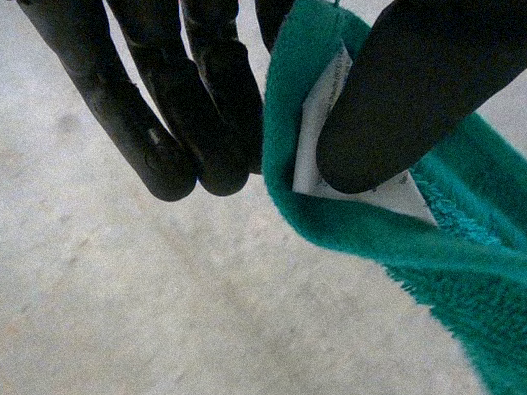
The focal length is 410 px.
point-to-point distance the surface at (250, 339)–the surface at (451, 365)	40.7 cm
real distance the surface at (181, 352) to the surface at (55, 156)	46.5 cm
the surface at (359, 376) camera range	74.6 cm
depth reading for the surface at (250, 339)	73.5 cm
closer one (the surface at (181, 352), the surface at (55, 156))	The surface at (181, 352)
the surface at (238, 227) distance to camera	82.7 cm
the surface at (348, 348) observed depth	76.5 cm
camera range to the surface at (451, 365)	79.0 cm
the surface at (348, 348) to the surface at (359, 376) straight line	5.2 cm
